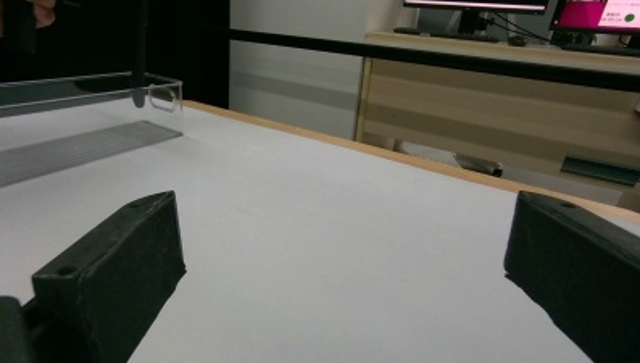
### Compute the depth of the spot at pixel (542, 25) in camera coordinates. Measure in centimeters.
179.1

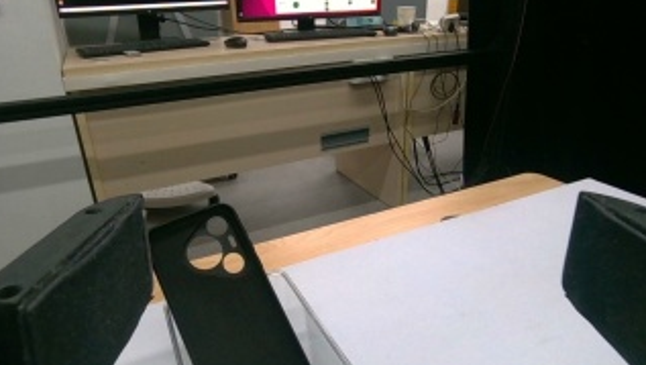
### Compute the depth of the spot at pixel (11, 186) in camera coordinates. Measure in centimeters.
123.1

